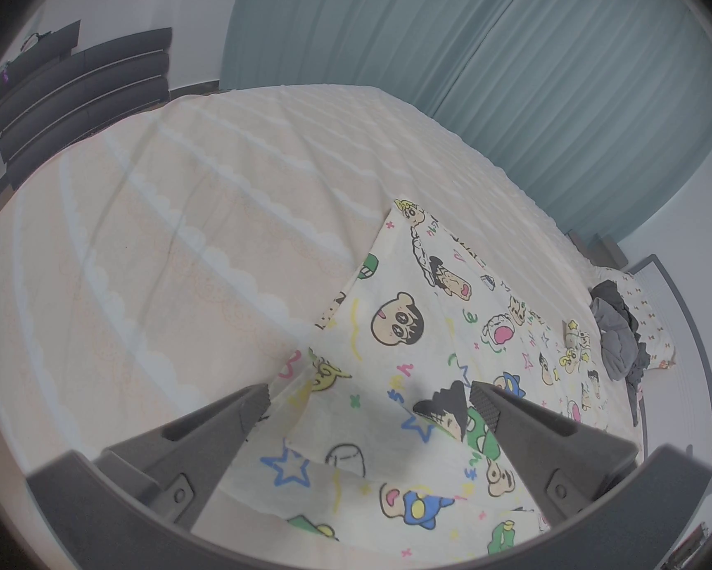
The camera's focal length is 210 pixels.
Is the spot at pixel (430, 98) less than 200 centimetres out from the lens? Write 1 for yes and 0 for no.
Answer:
1
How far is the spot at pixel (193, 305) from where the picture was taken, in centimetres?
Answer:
Around 12.0 centimetres.
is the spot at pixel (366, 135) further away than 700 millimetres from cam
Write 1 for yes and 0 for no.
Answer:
0
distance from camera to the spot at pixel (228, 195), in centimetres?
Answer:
About 17.6 centimetres.
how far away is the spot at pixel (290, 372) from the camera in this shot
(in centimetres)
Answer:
That's 12.3 centimetres.
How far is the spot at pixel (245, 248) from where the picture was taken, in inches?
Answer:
It's about 6.2 inches away.
